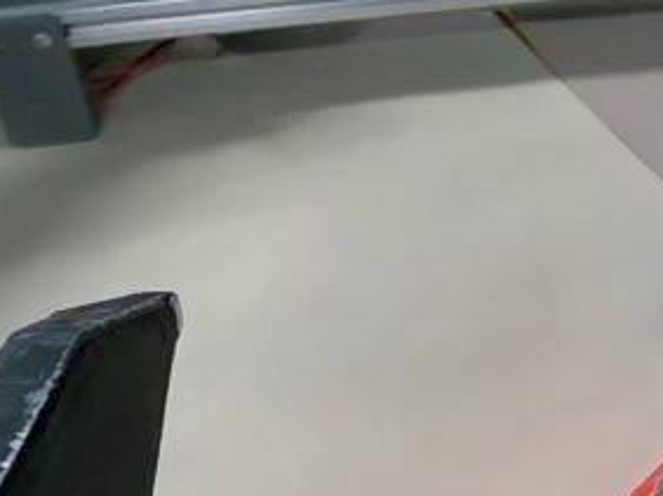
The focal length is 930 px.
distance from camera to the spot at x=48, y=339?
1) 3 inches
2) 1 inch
1) 3 inches
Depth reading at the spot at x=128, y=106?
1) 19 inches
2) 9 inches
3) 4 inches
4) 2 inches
1) 19 inches
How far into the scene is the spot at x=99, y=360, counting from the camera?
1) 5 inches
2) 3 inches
2) 3 inches
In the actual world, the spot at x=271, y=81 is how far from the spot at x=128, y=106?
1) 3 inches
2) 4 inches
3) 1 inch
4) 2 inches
1) 3 inches
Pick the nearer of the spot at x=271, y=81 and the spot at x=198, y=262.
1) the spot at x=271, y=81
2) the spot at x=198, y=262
2) the spot at x=198, y=262
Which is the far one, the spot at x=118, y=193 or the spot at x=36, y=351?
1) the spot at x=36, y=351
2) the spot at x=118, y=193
2) the spot at x=118, y=193
